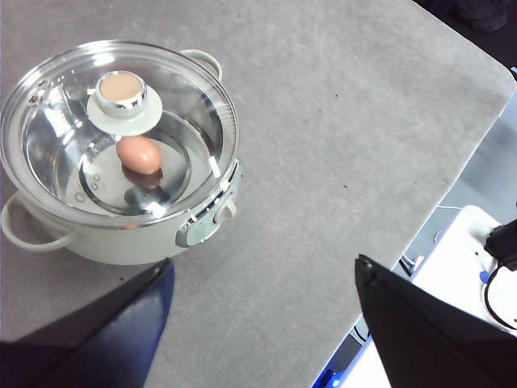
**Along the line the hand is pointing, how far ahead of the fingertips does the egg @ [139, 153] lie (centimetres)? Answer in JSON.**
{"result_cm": 31}

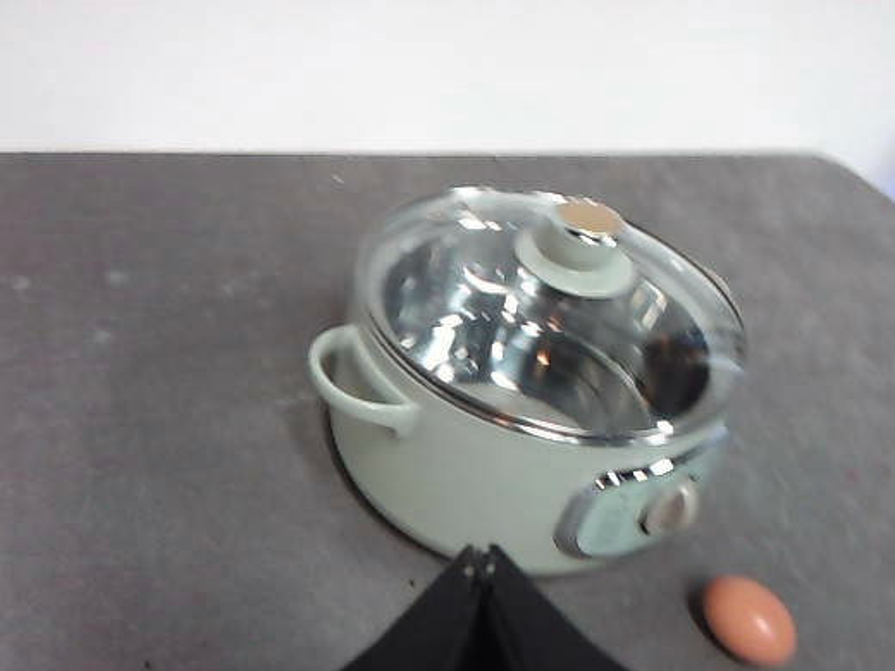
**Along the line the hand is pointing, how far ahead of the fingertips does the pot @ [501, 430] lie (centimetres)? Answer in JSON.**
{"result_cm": 24}

